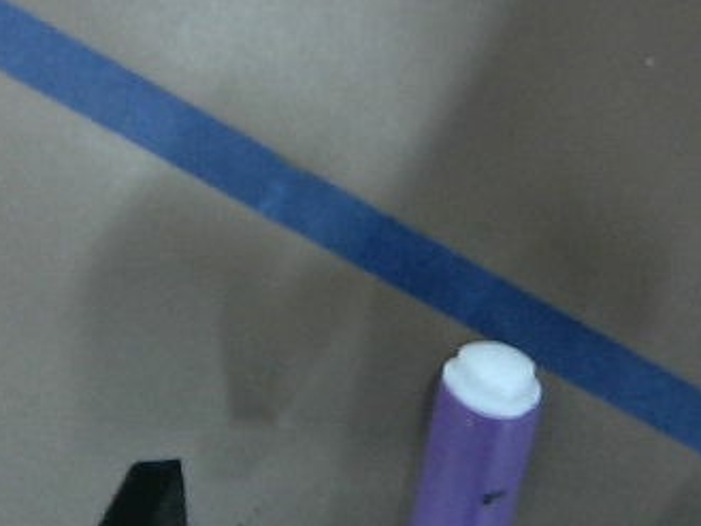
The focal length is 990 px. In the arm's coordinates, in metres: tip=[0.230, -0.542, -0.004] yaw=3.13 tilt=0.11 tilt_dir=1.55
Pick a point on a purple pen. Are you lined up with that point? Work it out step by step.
Purple pen: at (467, 514)
Going straight down, the gripper lands at: (480, 477)
Gap right in the image: about -0.002 m
Gap up in the image: about 0.000 m
Image right, in the arm's axes = (cos(yaw), sin(yaw)) = (cos(3.13), sin(3.13)) = (-1.000, 0.012)
Image up, in the arm's axes = (-sin(yaw), cos(yaw)) = (-0.012, -1.000)
Move = gap right * image right + gap up * image up = -0.002 * (-1.000, 0.012) + 0.000 * (-0.012, -1.000) = (0.002, 0.000) m
Target = tip + move = (0.230, -0.542) + (0.002, 0.000) = (0.232, -0.542) m
Length of the move = sqrt(0.002^2 + 0.000^2) = 0.002 m
Lined up (within 0.02 m)? 0.002 < 0.02, so yes
